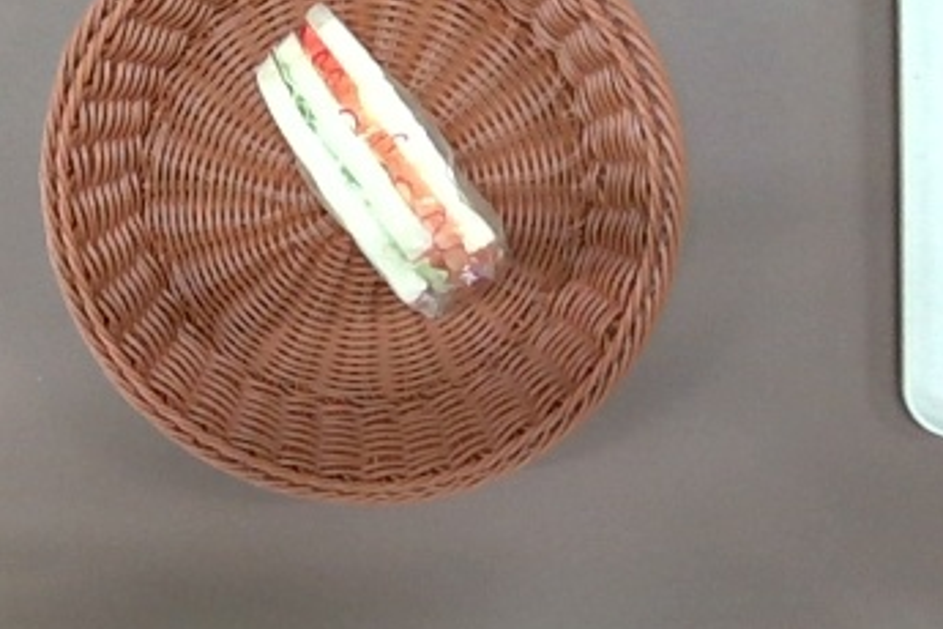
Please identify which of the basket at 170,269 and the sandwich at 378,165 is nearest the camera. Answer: Pretty sure it's the sandwich.
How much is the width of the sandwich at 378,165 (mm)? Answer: Looks like 55 mm.
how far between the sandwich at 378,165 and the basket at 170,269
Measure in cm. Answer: About 15.5 cm apart.
